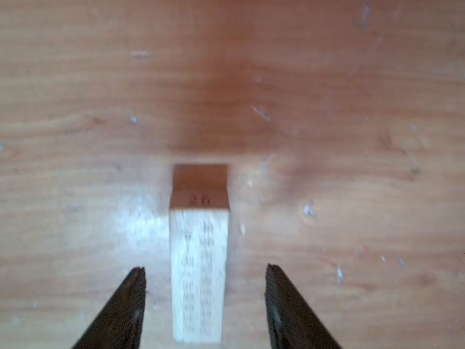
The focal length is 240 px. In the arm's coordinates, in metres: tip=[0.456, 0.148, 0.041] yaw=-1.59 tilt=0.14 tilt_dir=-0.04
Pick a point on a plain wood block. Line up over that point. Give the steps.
Plain wood block: at (197, 268)
Spot straight below the gripper: (209, 263)
Gap right in the picture ≈ -0.005 m
Gap up in the picture ≈ -0.003 m
Picture right, in the arm's axes = (cos(yaw), sin(yaw)) = (cos(-1.59), sin(-1.59)) = (-0.019, -1.000)
Picture up, in the arm's axes = (-sin(yaw), cos(yaw)) = (1.000, -0.019)
Move = gap right * picture right + gap up * picture up = -0.005 * (-0.019, -1.000) + (-0.003) * (1.000, -0.019) = (-0.003, 0.005) m
Target = tip + move = (0.456, 0.148) + (-0.003, 0.005) = (0.453, 0.153) m
Distance to move = sqrt((-0.003)^2 + 0.005^2) = 0.006 m
Lined up to begin with (within 0.02 m)? 0.006 < 0.02, so yes
